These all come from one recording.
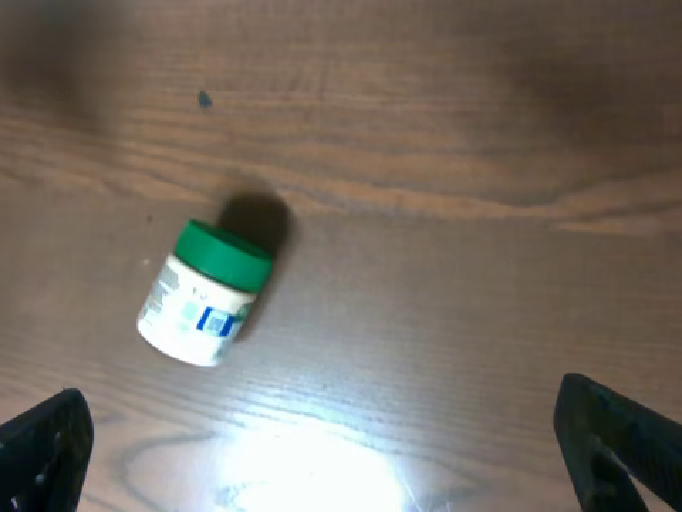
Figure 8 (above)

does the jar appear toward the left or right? Left.
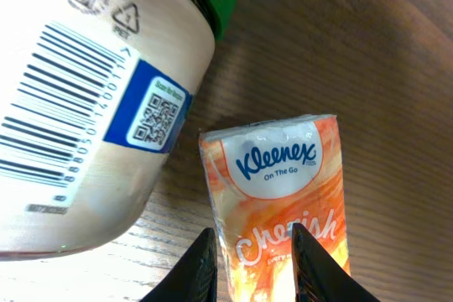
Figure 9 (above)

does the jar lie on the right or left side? Left.
